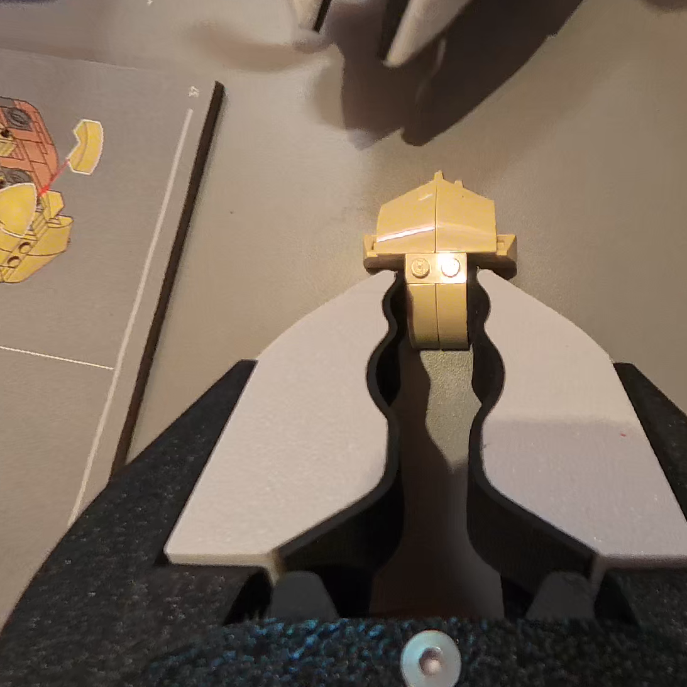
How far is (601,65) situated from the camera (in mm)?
142

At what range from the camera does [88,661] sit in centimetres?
6.0

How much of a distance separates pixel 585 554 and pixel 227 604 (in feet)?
0.139

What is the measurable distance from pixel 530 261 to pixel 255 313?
0.083 m

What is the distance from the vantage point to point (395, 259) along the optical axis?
0.451ft

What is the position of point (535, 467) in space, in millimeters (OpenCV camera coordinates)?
(29, 18, 71)

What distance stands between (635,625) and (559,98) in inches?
5.75

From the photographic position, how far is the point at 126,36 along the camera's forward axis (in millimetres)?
179

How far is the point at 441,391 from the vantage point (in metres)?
0.143

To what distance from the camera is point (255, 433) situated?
0.275 feet

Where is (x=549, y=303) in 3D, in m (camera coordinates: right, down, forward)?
(0.061, -0.012, 0.138)

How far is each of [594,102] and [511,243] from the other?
59mm

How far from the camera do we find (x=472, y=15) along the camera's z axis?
6.04 inches

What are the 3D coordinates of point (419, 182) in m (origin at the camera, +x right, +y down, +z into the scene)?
(0.025, -0.050, 0.151)

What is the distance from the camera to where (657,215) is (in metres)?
0.134

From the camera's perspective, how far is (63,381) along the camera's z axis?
0.541ft
